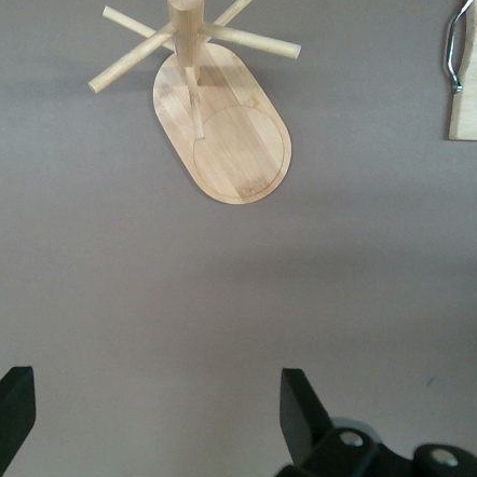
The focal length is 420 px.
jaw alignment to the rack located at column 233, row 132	2.9 inches right, then 6.4 inches up
